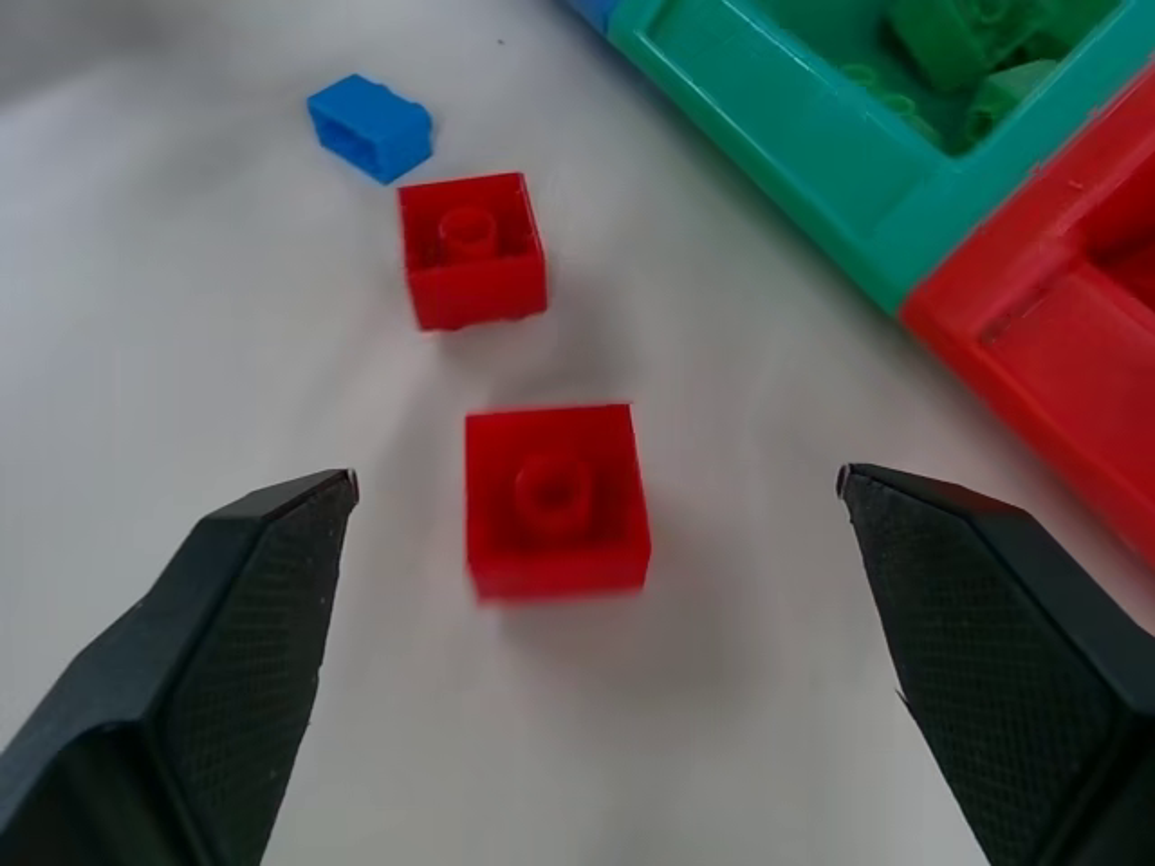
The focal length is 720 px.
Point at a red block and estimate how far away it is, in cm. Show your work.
Pixel: (554, 500)
Endpoints: (549, 411), (561, 596)
Span in pixels = √((561 − 549)² + (596 − 411)²) = 185 px
Actual span ≈ 3.6 cm
Distance = focal length × actual span ÷ span in pixels = 720 × 3.6 ÷ 185 = 14.0 cm
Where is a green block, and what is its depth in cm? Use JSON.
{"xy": [1004, 91], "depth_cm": 18.2}
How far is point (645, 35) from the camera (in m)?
0.194
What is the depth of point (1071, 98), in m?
0.131
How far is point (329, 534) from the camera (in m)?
0.092
